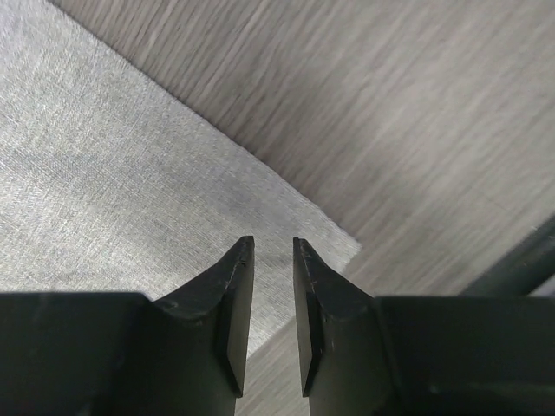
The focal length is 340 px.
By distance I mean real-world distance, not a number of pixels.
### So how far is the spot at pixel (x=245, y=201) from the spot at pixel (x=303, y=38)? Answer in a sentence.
The vector from the spot at pixel (x=245, y=201) to the spot at pixel (x=303, y=38) has a length of 7 cm.

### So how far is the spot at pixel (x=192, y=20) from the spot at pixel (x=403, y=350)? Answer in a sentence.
The vector from the spot at pixel (x=192, y=20) to the spot at pixel (x=403, y=350) has a length of 14 cm.

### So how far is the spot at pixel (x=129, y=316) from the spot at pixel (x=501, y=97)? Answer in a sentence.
The vector from the spot at pixel (x=129, y=316) to the spot at pixel (x=501, y=97) has a length of 16 cm.

